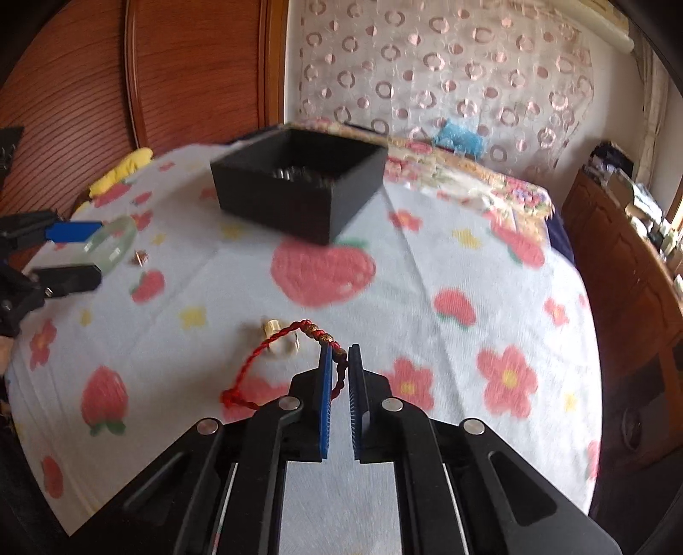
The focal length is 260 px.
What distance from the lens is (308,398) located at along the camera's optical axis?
0.274ft

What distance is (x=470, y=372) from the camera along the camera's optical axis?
0.148 m

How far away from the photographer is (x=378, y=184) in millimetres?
266

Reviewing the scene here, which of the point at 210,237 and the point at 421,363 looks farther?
the point at 210,237

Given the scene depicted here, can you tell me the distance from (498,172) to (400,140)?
947mm

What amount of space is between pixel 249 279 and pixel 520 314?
0.217 metres

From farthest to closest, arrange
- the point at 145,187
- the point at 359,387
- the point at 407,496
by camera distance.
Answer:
the point at 145,187, the point at 359,387, the point at 407,496

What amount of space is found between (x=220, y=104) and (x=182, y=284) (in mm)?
1127

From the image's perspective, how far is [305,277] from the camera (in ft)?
0.624

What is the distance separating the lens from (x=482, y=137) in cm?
149.9

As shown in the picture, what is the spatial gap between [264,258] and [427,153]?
123.3cm

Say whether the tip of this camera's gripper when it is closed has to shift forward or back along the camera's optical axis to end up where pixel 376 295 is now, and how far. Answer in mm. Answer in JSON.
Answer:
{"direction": "forward", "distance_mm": 54}

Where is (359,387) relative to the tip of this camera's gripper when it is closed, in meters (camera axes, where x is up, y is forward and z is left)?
(0.001, -0.040, -0.006)

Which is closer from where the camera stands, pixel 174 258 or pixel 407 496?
pixel 407 496

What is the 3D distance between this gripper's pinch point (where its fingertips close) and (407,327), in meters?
0.058

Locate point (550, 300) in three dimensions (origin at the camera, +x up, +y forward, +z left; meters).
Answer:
(-0.012, 0.193, -0.202)

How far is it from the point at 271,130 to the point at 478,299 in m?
1.262

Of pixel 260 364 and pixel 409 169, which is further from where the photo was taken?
pixel 409 169

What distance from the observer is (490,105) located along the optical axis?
1306mm

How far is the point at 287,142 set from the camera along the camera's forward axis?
27.6 centimetres

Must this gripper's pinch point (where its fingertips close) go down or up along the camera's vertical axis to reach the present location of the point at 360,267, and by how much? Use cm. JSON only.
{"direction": "up", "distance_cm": 5.2}

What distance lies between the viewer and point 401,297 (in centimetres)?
18.3

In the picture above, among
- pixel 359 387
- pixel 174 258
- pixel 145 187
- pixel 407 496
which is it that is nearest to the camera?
pixel 407 496

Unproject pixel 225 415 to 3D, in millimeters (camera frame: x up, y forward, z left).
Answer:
(-69, 121, 63)

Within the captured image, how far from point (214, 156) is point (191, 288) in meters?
0.281

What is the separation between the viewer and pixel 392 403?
0.259 ft

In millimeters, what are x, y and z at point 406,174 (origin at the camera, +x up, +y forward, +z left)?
(452, 964, -265)
